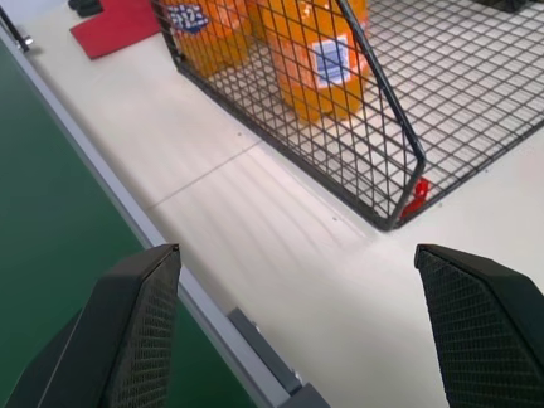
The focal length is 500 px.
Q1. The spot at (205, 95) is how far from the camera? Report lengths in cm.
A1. Somewhere near 39.8 cm.

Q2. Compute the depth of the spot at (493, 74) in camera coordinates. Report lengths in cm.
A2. Depth: 34.1 cm.

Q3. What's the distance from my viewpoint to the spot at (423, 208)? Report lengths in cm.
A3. The depth is 28.0 cm.

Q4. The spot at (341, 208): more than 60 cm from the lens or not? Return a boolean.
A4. False

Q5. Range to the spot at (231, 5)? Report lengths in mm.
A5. About 341 mm from the camera.

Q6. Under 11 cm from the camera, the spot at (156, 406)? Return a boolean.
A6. True

